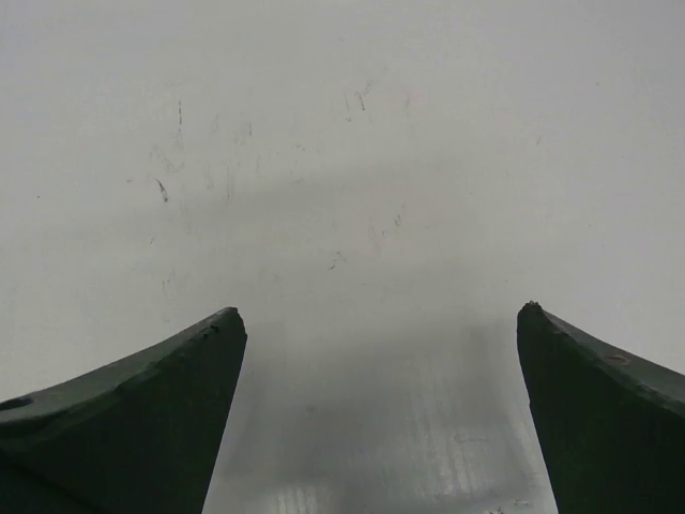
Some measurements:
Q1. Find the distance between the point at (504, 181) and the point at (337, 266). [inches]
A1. 3.0 inches

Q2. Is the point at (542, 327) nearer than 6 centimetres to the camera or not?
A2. No

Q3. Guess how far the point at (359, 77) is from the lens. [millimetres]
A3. 208 millimetres

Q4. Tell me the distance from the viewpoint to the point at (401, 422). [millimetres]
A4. 153 millimetres

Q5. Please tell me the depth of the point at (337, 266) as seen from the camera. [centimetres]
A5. 17.5 centimetres

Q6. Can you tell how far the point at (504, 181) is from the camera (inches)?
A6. 7.2 inches

